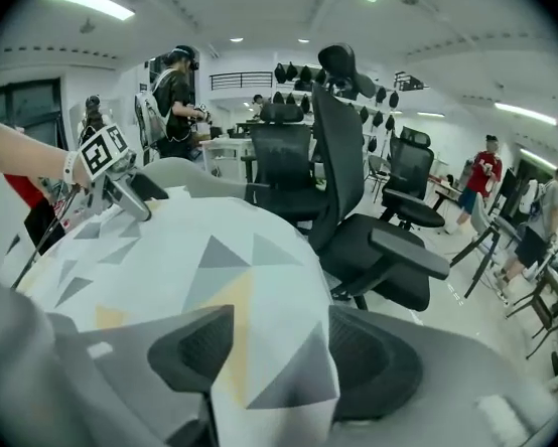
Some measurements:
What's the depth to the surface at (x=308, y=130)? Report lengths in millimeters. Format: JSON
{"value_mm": 1187}
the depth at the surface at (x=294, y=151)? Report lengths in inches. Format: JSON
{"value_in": 46.6}
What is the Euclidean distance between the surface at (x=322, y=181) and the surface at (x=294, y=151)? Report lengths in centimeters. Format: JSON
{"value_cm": 35.5}
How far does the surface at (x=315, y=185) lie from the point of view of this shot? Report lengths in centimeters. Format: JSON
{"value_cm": 127.1}
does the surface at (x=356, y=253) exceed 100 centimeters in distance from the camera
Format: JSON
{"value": false}
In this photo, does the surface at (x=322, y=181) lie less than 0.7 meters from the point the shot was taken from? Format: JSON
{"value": false}
